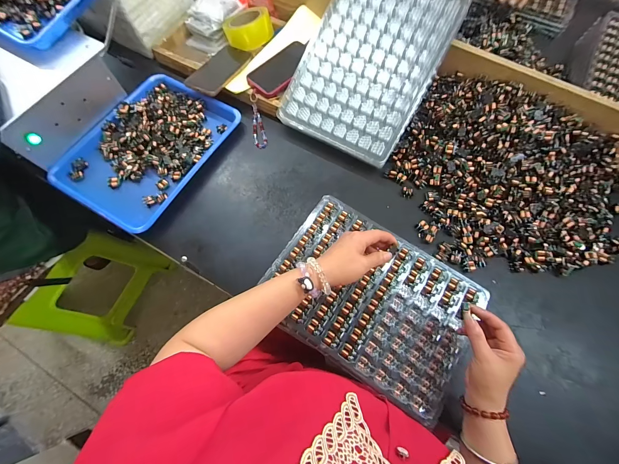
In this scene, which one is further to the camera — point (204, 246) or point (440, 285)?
point (204, 246)

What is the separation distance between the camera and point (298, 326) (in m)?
0.44

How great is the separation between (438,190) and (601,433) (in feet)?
1.51

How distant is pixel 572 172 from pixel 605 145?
0.305 feet

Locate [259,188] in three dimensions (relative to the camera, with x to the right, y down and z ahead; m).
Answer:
(-0.103, -0.090, 0.561)

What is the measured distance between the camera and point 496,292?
0.49 meters

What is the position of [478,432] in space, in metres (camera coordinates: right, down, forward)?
(0.218, 0.259, 0.351)

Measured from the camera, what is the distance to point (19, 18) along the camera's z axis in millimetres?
503

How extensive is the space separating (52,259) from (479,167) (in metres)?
1.06

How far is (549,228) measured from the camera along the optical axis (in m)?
0.51

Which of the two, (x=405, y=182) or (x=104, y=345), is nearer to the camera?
(x=405, y=182)

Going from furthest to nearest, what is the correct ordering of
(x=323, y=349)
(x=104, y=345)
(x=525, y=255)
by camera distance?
1. (x=104, y=345)
2. (x=525, y=255)
3. (x=323, y=349)

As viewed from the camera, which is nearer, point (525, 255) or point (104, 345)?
point (525, 255)

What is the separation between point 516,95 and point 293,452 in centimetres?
69.3

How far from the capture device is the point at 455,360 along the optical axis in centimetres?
43.1

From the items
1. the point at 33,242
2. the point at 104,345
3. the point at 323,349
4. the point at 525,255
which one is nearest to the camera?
the point at 323,349

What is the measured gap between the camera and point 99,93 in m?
0.55

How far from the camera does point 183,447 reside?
16.0 cm

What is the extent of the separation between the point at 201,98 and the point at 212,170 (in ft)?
0.57

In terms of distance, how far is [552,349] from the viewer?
0.46 meters

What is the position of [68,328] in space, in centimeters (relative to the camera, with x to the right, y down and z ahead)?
(-73.4, 29.5, 82.7)

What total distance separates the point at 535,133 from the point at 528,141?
0.02m

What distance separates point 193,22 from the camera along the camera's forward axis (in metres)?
0.66
